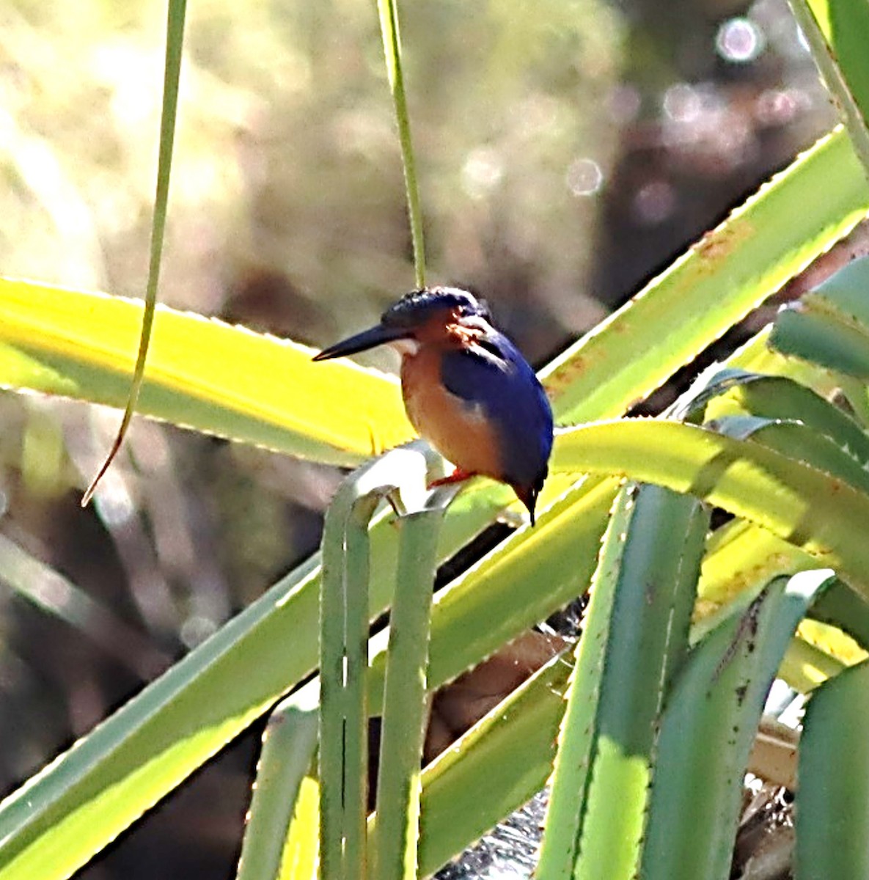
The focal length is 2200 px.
How much is the width of the kingfisher at (x=466, y=389)? [centimeters] Round it. 4 centimetres.
